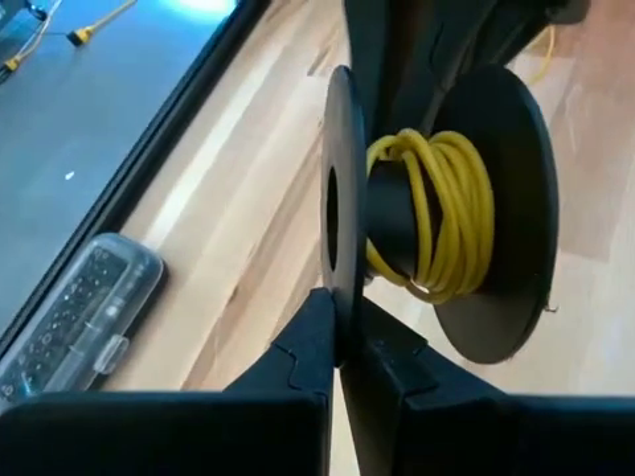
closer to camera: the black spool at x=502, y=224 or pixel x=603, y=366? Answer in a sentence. Weighing the black spool at x=502, y=224 against pixel x=603, y=366 for camera distance, the nearer is the black spool at x=502, y=224.
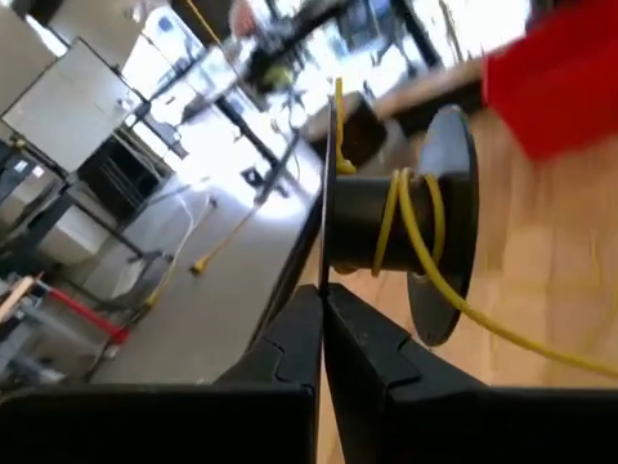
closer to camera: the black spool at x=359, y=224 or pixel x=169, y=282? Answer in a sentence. Weighing the black spool at x=359, y=224 against pixel x=169, y=282 for camera distance, the nearer is the black spool at x=359, y=224.
